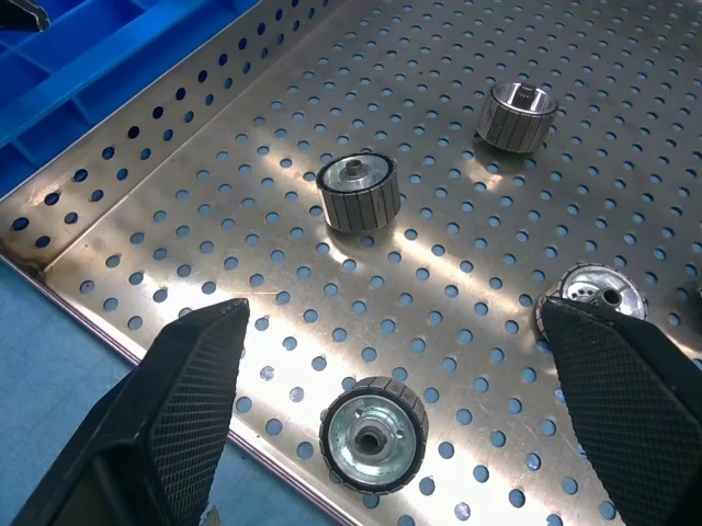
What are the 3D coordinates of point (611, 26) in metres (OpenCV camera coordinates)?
(0.195, -0.174, 0.313)

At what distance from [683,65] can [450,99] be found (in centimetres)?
17.2

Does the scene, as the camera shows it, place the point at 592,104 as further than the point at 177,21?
Yes

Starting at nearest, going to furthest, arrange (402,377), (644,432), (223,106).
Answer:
(644,432) < (402,377) < (223,106)

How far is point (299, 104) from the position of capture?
272 mm

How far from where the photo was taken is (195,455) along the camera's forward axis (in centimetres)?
7.3

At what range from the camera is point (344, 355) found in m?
0.202

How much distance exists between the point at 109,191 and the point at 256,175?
0.076 meters

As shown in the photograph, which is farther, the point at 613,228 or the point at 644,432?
the point at 613,228

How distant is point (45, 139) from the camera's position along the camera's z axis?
0.192 meters

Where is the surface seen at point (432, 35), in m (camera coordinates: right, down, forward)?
(0.061, -0.160, 0.301)

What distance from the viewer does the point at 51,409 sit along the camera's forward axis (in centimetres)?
18.0

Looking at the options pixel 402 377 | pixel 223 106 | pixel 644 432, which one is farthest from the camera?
pixel 223 106

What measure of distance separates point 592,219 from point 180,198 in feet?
0.744

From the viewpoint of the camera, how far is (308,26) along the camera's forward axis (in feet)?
0.964

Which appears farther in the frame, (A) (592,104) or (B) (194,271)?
(A) (592,104)

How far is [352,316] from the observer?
210 mm

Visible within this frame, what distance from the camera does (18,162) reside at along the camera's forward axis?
7.36 inches

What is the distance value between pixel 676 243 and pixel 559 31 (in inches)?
6.89

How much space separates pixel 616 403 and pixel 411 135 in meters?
0.212

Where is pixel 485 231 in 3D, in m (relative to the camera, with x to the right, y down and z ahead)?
(0.075, -0.017, 0.233)

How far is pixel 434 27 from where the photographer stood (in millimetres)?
304

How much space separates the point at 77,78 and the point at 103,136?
0.028 meters
